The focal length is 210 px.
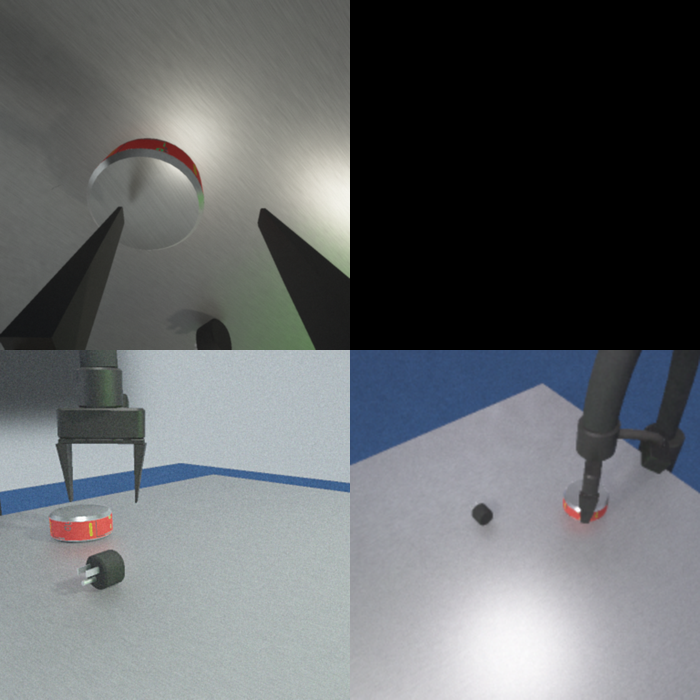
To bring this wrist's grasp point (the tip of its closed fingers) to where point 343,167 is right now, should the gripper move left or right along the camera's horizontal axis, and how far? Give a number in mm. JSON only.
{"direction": "right", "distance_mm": 123}

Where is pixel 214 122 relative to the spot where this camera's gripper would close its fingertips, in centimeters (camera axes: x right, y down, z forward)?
(1.9, -6.5, 2.0)

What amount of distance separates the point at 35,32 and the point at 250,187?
7.50 inches

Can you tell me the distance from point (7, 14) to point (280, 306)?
1.155 ft

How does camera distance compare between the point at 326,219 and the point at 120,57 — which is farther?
the point at 326,219

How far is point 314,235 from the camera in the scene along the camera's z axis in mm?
195

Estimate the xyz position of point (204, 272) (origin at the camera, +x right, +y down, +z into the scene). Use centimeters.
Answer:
(3.0, 10.2, 22.0)

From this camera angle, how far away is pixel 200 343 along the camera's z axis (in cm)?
23.2

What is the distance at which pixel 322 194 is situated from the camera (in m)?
0.178

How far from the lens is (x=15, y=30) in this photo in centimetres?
13.7

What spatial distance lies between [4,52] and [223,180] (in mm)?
182

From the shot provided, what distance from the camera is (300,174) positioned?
0.171 m

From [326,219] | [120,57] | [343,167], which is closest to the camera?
[120,57]

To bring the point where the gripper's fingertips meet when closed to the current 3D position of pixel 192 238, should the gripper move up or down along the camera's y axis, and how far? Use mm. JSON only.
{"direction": "down", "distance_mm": 36}

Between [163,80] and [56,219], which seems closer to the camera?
[163,80]

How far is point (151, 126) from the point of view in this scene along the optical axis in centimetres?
15.9

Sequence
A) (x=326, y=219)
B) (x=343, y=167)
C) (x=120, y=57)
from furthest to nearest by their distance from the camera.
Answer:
(x=326, y=219), (x=343, y=167), (x=120, y=57)

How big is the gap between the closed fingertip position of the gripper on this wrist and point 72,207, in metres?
0.118

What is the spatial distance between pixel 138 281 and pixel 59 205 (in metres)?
0.115

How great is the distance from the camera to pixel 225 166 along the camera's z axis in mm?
170

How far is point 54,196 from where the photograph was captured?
188mm

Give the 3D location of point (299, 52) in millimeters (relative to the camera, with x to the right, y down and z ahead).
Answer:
(81, -79, 136)

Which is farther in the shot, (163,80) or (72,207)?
(72,207)

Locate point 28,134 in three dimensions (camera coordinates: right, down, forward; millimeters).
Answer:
(-115, -32, 166)

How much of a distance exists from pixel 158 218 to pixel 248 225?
9.1cm

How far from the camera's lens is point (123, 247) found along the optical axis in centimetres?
21.0
